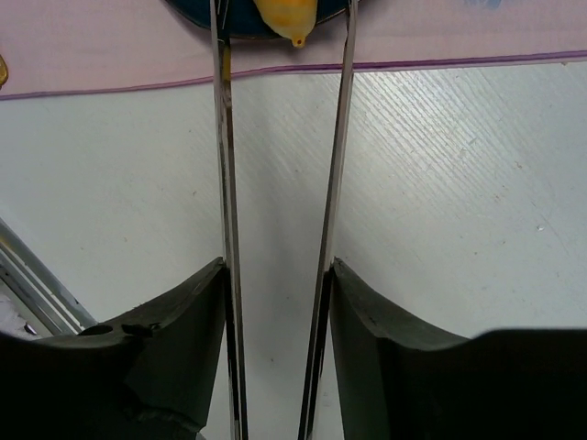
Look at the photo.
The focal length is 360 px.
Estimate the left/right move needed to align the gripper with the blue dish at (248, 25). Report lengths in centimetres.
Something like 1.9 cm to the left.
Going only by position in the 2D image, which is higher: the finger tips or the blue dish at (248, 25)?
In the 2D image, the blue dish at (248, 25) appears higher than the finger tips.
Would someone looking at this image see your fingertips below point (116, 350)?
No.
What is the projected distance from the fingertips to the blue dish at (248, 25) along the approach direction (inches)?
4.7 in along the approach axis.
